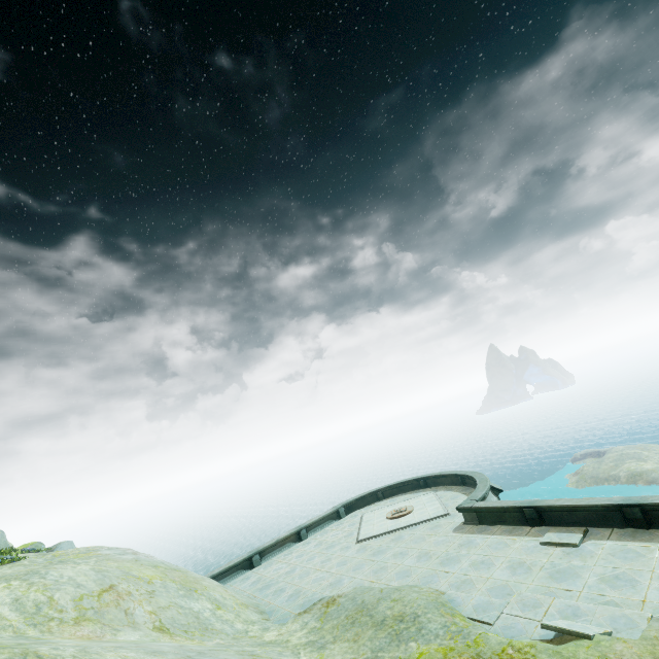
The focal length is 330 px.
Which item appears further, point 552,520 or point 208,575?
point 208,575

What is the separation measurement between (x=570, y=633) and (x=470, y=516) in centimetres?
975

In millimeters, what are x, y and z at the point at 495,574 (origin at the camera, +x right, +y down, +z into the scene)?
(6025, 8860, 11938)

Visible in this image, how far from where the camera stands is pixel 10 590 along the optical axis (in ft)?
33.4

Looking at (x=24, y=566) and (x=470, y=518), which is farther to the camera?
(x=470, y=518)

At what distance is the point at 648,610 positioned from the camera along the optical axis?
327 inches

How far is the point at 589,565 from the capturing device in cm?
1070

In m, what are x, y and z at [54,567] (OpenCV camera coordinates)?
(-10.37, 8.98, 12.41)

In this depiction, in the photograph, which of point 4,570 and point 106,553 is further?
point 106,553

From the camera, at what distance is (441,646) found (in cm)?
857

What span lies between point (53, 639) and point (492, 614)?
11.9 m

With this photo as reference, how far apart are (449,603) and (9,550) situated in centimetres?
1872

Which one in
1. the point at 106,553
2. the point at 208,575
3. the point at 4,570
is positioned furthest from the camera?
the point at 208,575

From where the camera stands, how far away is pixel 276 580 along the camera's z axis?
18.0m

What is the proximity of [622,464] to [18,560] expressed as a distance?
60229 millimetres

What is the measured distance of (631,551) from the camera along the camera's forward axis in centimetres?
1073

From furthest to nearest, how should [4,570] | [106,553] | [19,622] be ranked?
[106,553], [4,570], [19,622]

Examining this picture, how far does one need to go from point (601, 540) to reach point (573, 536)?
871 millimetres

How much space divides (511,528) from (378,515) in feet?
33.9

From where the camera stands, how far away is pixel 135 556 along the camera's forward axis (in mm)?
15828

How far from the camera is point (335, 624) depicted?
11.4 meters

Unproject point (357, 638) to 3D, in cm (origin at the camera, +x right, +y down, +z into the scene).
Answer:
(86, 943, 1005)

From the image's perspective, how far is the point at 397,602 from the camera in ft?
36.7
